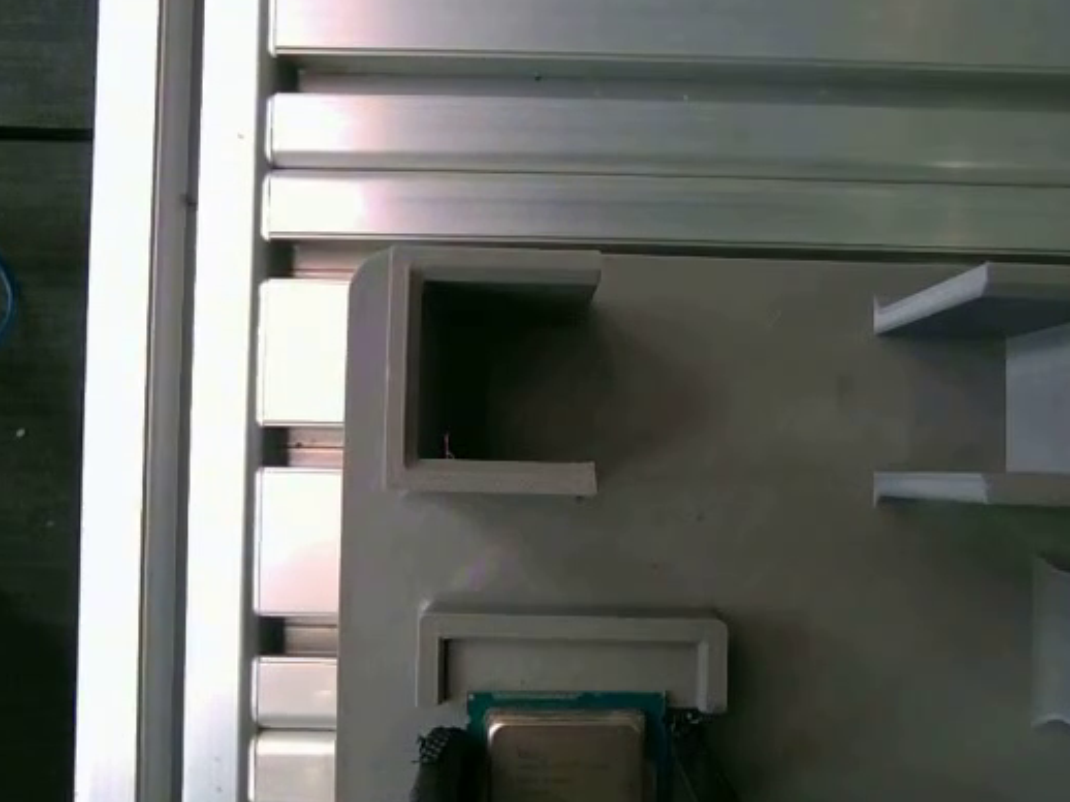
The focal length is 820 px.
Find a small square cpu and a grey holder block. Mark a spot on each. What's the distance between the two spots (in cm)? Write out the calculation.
Small square cpu: at (575, 761), depth ≈ 15.1 cm
Grey holder block: at (461, 302), depth ≈ 14.7 cm
Offset across the image ≈ 8.7 cm
Depth offset = 15.1 - 14.7 = 0.4 cm
Total distance = √(offset across the image² + depth offset²) = √(8.7² + 0.4²) = 8.7 cm
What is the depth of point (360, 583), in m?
0.166
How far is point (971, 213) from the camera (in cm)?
17.4
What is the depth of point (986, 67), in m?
0.175
